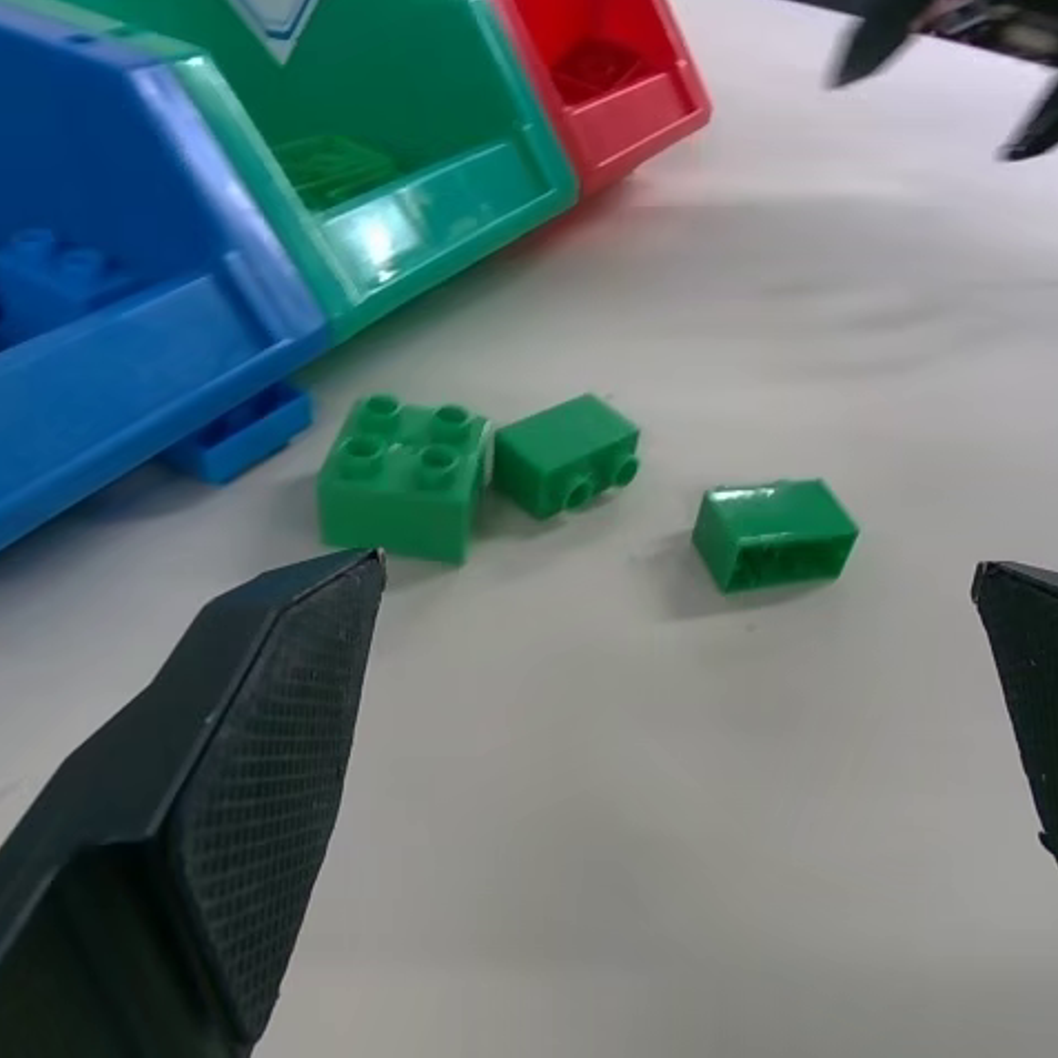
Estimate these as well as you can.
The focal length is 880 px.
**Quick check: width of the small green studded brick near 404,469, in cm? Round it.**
about 3 centimetres

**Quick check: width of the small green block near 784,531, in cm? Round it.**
about 2 centimetres

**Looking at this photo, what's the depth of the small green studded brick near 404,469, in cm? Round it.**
about 18 centimetres

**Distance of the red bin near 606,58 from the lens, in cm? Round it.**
about 36 centimetres

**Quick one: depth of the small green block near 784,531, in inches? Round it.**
about 7 inches

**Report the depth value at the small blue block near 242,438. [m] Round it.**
about 0.19 metres

